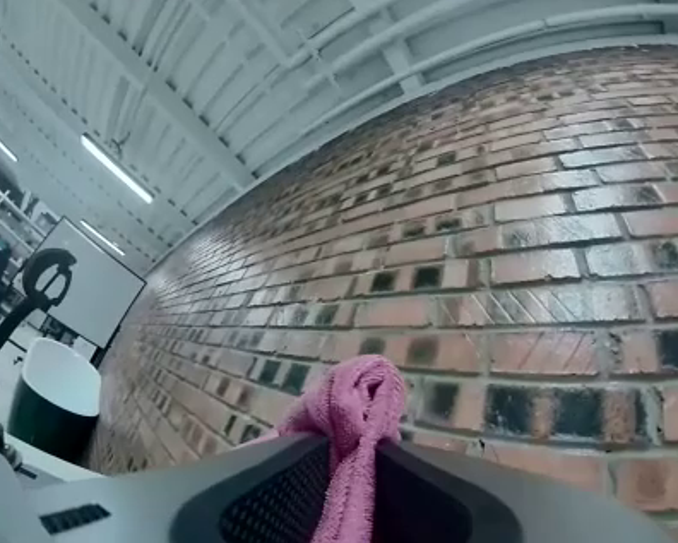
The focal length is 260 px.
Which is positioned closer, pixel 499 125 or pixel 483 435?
pixel 483 435

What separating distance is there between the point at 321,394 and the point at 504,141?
65.9 cm

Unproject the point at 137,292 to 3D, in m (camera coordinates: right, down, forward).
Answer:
(-2.200, 0.160, 2.453)

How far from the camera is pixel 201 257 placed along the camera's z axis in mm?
1518

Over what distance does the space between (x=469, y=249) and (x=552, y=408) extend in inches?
9.76

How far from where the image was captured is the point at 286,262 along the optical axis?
2.287 feet

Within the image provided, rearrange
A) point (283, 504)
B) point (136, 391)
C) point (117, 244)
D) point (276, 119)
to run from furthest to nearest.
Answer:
1. point (117, 244)
2. point (276, 119)
3. point (136, 391)
4. point (283, 504)

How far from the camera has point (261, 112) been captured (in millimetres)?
1970

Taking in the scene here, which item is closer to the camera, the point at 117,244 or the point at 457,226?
the point at 457,226

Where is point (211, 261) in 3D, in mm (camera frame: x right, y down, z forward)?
(-656, -64, 1277)

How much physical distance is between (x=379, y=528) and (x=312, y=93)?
218.8 cm

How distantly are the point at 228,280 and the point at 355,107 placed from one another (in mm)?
1216

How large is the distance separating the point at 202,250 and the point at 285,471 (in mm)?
1796

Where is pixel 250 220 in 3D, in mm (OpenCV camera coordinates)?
(-450, -268, 1304)

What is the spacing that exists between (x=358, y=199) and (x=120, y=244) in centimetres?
575.8

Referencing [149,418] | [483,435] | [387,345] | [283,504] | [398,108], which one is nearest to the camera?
[283,504]

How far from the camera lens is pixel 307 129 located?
1579 mm

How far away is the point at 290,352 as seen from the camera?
449 mm

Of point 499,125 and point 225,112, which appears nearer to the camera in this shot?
point 499,125

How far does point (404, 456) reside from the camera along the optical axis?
0.077 meters

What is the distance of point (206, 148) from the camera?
7.206 feet

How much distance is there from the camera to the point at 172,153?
100.48 inches

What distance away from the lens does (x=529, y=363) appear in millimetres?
216
